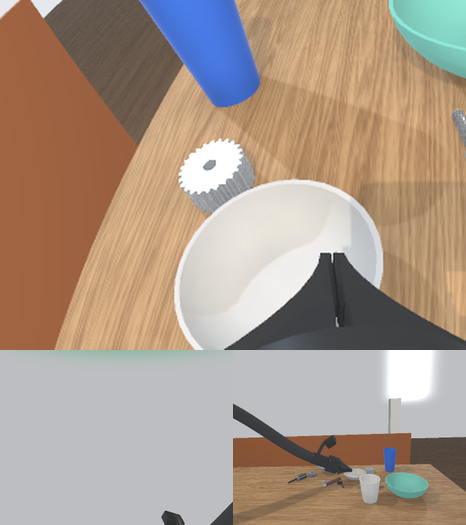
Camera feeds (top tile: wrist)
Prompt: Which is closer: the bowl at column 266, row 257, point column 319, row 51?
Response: bowl at column 266, row 257

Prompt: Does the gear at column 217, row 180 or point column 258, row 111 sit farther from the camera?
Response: point column 258, row 111

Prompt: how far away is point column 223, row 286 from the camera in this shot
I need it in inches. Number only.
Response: 8.6

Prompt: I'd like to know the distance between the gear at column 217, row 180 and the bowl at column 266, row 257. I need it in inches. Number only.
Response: 2.3

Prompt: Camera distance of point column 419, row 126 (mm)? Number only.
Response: 243

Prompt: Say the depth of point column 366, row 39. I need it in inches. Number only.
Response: 12.9

